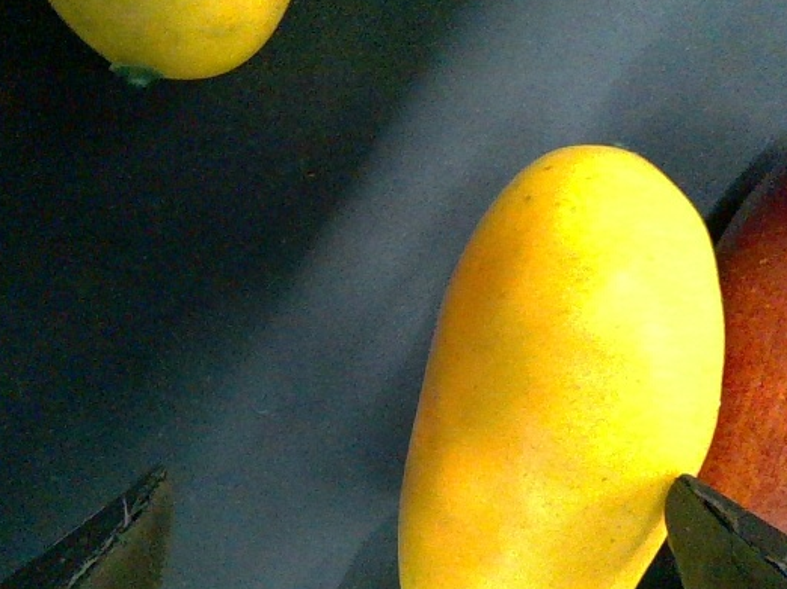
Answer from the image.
Query: Determine if the yellow fruit at <569, 399> is positioned left of the end effector.
Result: no
Query: How far from the camera would you say the yellow fruit at <569, 399> is? No need to be exact. Tell me briefly.
Result: The camera is separated from the yellow fruit at <569, 399> by 10 cm.
